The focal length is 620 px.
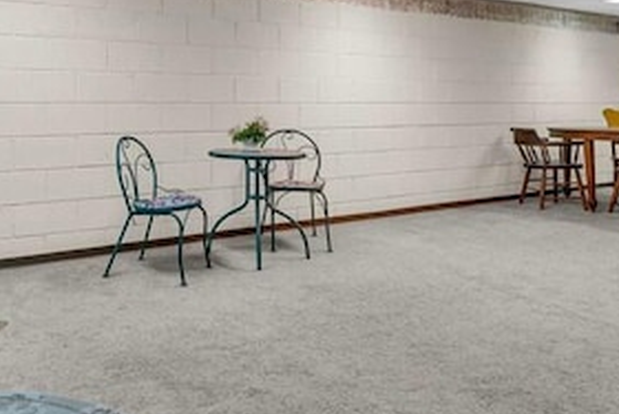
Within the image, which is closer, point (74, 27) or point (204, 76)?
point (74, 27)

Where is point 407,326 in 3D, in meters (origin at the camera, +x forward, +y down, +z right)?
(3.26, 0.54, 0.43)

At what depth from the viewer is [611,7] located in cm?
777

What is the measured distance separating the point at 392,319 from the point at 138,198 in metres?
1.77

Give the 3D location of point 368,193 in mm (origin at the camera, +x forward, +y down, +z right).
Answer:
(5948, -156, 480)

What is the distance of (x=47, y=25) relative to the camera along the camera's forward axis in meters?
3.73

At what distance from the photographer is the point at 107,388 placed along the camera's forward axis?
7.76ft

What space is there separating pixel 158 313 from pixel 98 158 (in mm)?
1432

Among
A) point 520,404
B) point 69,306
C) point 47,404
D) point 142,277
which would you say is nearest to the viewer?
point 47,404

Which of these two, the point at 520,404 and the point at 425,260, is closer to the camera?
the point at 520,404

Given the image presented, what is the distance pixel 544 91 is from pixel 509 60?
77cm

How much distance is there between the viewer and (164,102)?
4412 millimetres

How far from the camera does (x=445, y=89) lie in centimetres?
649

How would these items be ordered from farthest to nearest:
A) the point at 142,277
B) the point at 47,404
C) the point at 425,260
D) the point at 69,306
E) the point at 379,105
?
the point at 379,105
the point at 425,260
the point at 142,277
the point at 69,306
the point at 47,404

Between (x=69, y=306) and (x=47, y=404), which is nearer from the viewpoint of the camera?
(x=47, y=404)

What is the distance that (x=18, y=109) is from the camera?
3.71 m

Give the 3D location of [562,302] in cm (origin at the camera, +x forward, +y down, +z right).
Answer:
(378, 46, 127)

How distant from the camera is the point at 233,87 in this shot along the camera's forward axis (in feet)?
15.8

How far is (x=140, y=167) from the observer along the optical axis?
14.3ft

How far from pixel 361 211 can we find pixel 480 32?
2.41 meters

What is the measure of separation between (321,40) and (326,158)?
1.02m

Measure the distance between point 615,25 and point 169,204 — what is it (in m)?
7.00

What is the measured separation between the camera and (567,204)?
710 centimetres
